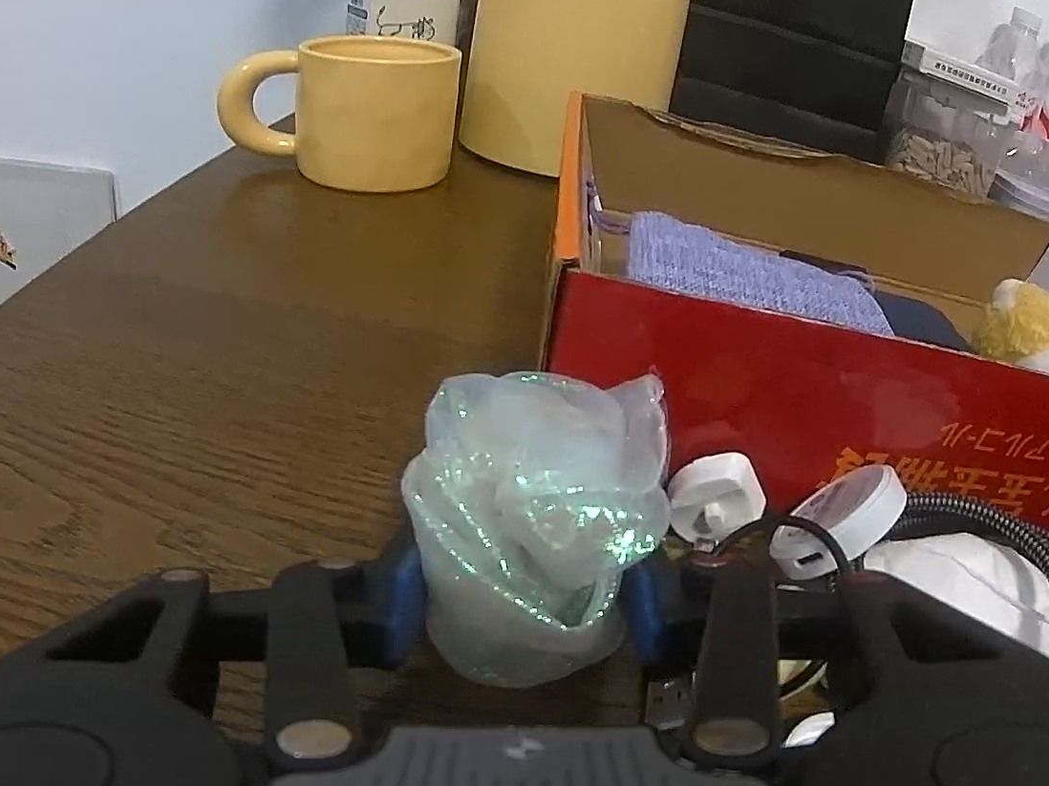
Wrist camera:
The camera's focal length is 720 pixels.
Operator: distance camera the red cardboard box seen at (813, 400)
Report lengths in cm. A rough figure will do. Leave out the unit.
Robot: 18
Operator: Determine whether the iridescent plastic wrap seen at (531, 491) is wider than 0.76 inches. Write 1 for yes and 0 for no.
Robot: 1
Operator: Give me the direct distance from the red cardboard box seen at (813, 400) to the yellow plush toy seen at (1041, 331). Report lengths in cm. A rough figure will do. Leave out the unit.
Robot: 17
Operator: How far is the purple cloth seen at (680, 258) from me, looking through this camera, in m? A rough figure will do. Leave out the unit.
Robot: 0.25
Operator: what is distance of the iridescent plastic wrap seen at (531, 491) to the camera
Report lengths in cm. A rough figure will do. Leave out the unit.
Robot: 12
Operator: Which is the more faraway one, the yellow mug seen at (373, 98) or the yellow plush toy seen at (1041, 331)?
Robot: yellow mug
